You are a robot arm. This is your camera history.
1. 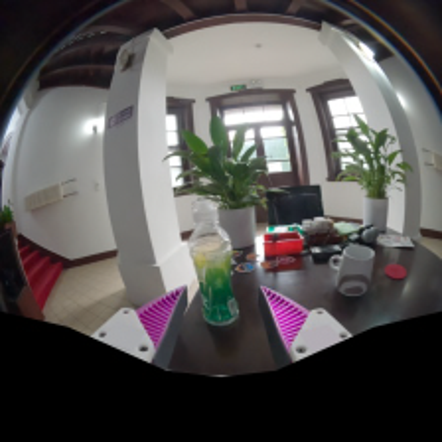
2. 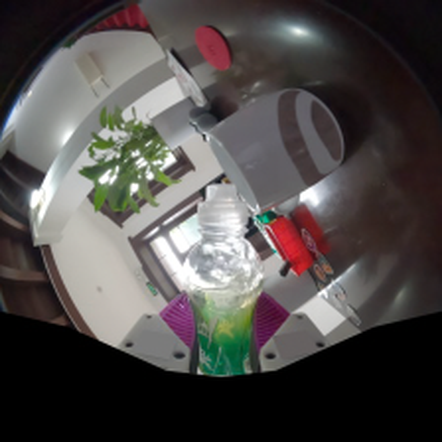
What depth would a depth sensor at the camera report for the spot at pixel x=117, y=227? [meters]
3.95

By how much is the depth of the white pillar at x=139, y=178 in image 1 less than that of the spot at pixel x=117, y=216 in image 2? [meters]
2.57

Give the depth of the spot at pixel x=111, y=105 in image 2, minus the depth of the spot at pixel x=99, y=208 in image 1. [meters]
-1.83

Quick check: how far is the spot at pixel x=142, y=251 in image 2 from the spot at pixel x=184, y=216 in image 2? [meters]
1.43

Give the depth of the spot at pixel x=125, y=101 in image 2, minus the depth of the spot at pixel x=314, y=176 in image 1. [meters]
-2.67

